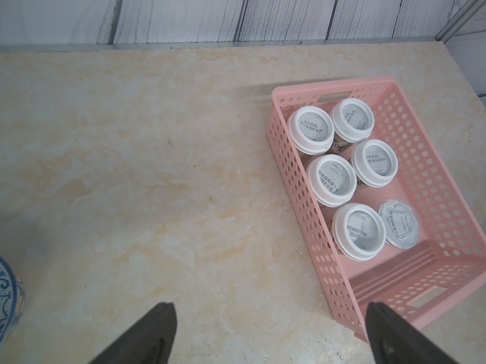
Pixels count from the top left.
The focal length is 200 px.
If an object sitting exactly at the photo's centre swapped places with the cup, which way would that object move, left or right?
right
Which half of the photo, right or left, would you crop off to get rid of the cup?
right
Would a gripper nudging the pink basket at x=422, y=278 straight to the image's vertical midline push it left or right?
left
